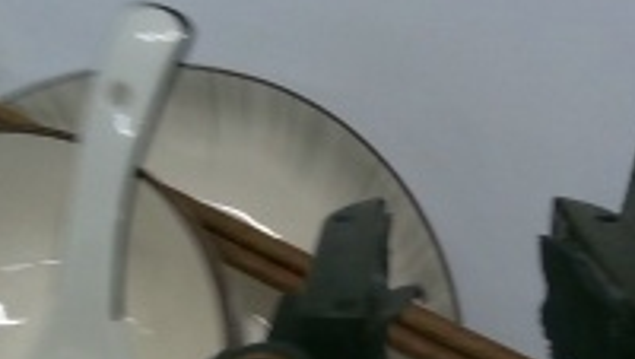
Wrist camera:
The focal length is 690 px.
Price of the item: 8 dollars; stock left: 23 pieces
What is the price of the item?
The item costs 8 dollars.
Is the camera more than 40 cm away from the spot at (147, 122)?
No
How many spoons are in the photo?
One spoon
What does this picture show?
It shows a close view of a dark-rimmed plate and bowl with a white spoon and brown chopsticks, with dark gripper fingers in front.
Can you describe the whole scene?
A pale, dark-rimmed plate sits on a plain light surface, with a bowl at the left and a white spoon resting in it. Brown wooden chopsticks run diagonally across the dishes. Two dark gripper fingers reach in from the bottom and right of the view.
